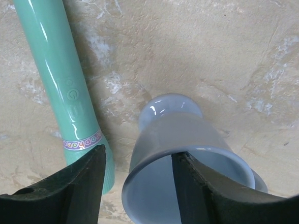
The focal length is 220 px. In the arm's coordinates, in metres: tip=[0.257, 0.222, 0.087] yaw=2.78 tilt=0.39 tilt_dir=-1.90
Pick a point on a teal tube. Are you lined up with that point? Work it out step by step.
Teal tube: pixel (58, 74)
Spot straight below the gripper: (137, 162)
Error right in the image ≈ -0.060 m
Error up in the image ≈ 0.050 m
Image right, in the arm's axes = (cos(yaw), sin(yaw)) = (cos(2.78), sin(2.78)) = (-0.935, 0.354)
Image up, in the arm's axes = (-sin(yaw), cos(yaw)) = (-0.354, -0.935)
Move = error right × image right + error up × image up = -0.060 × (-0.935, 0.354) + 0.050 × (-0.354, -0.935) = (0.038, -0.068) m
Target = tip + move = (0.257, 0.222) + (0.038, -0.068) = (0.295, 0.154) m
Distance to move = √(0.038² + (-0.068)²) = 0.078 m
Lined up (within 0.02 m)? 0.078 ≥ 0.02, so no
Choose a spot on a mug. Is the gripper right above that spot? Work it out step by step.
Mug: pixel (175, 126)
Spot straight below the gripper: (137, 162)
Error right in the image ≈ 0.028 m
Error up in the image ≈ 0.017 m
Image right, in the arm's axes = (cos(yaw), sin(yaw)) = (cos(2.78), sin(2.78)) = (-0.935, 0.354)
Image up, in the arm's axes = (-sin(yaw), cos(yaw)) = (-0.354, -0.935)
Move = error right × image right + error up × image up = 0.028 × (-0.935, 0.354) + 0.017 × (-0.354, -0.935) = (-0.032, -0.006) m
Target = tip + move = (0.257, 0.222) + (-0.032, -0.006) = (0.225, 0.216) m
Distance to move = √((-0.032)² + (-0.006)²) = 0.033 m
Lined up (within 0.02 m)? 0.033 ≥ 0.02, so no
